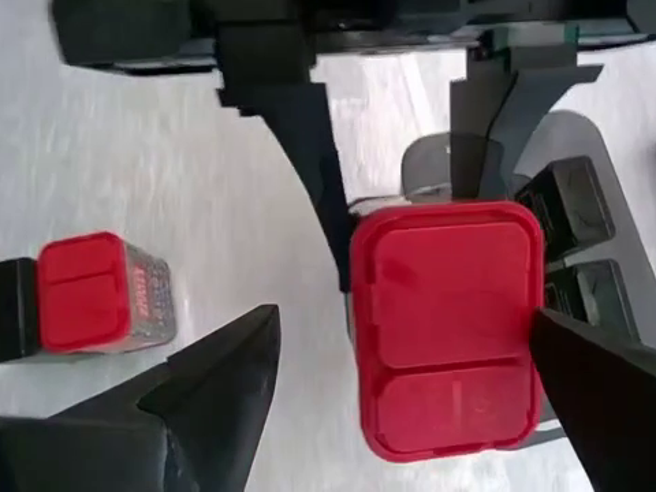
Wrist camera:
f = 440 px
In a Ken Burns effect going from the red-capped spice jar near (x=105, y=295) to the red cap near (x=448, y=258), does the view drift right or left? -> Right
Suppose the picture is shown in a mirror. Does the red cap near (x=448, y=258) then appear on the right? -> No
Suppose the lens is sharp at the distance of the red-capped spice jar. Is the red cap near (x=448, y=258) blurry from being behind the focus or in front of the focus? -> In front of the focus
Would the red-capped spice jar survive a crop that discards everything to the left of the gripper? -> No
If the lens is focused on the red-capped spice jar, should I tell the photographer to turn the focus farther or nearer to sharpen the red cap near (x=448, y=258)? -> Nearer
